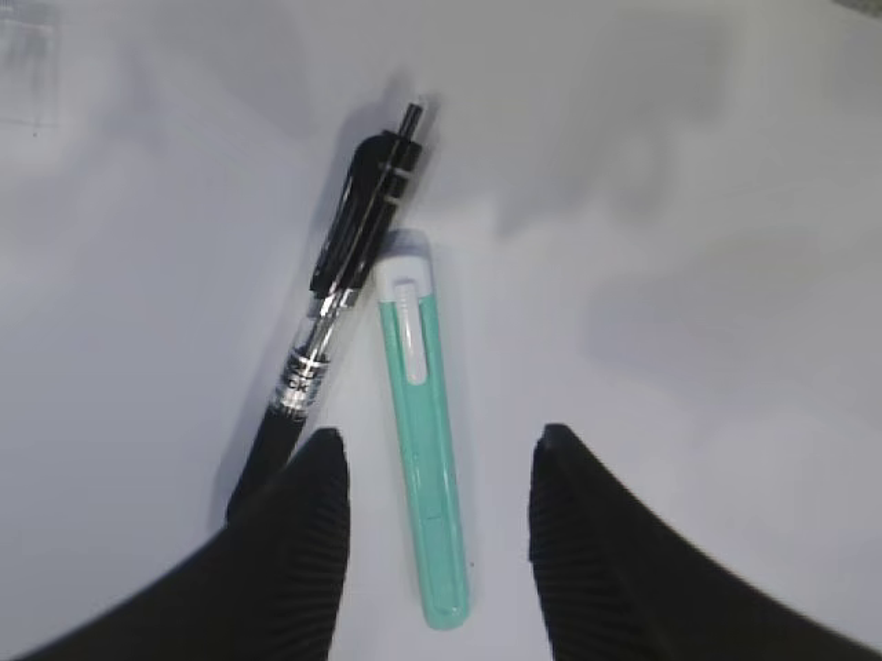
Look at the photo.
2.8 centimeters wide hole, the mint-green pen at (403, 271) pass or not
Yes
From the camera, how far is the mint-green pen at (403, 271)? Roughly is fine.
18 centimeters
